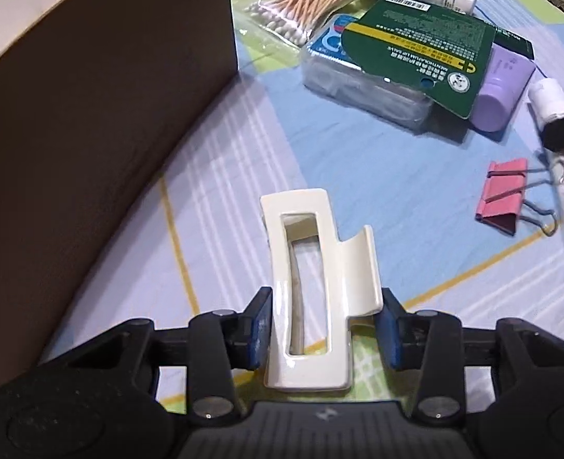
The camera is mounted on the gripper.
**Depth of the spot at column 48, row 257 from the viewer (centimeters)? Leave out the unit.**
15.5

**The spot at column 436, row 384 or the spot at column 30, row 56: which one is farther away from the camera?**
spot at column 30, row 56

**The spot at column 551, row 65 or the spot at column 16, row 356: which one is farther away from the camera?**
spot at column 551, row 65

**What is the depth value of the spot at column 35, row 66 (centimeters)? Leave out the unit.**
10.9

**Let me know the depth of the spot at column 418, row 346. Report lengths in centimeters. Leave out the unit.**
9.9

